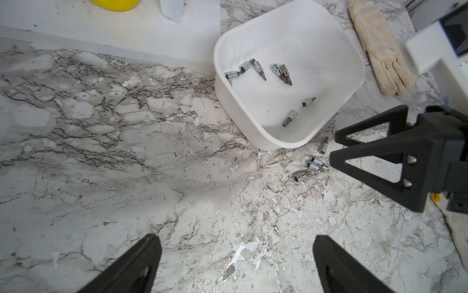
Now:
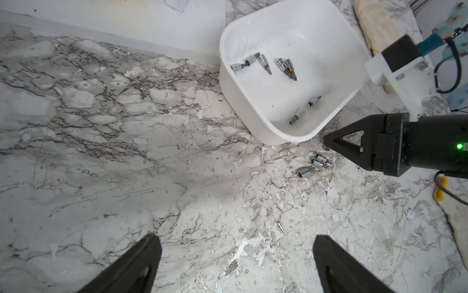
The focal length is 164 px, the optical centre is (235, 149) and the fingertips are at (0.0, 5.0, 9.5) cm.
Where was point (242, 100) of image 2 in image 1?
[236, 107]
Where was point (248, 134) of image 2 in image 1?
[244, 139]
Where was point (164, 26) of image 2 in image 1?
[160, 36]
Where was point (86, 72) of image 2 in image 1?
[85, 83]
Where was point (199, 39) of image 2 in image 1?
[195, 48]
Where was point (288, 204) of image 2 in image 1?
[285, 207]
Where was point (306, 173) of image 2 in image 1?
[302, 177]
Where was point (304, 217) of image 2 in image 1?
[301, 220]
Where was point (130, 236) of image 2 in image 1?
[128, 243]
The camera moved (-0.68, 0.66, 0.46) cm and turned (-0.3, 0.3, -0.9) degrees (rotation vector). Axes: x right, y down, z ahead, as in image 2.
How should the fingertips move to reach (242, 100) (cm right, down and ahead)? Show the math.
In image 1: (236, 107)
Lens distortion: small
Corrected for the turn = (236, 107) rotated by (0.3, -0.3, 0.9) degrees = (236, 106)
Disparity in x = 236 - 242 = -6 px, too small to triangulate
Estimated depth ≈ 19.7 cm
Right of the camera ≈ 0.8 cm
Down from the camera ≈ -5.5 cm
Offset = (right, down, depth) - fingertips = (0.8, -5.5, 19.7) - (0.0, 5.0, 9.5) = (0.8, -10.5, 10.2) cm
Between the fingers? no
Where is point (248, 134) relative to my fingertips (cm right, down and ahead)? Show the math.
In image 1: (244, 139)
Lens distortion: small
Corrected for the turn = (244, 139) rotated by (0.3, -0.3, 0.9) degrees = (243, 138)
Disparity in x = 243 - 248 = -5 px, too small to triangulate
Estimated depth ≈ 24.6 cm
Right of the camera ≈ 1.9 cm
Down from the camera ≈ -2.1 cm
Offset = (right, down, depth) - fingertips = (1.9, -2.1, 24.6) - (0.0, 5.0, 9.5) = (1.9, -7.1, 15.1) cm
Between the fingers? no
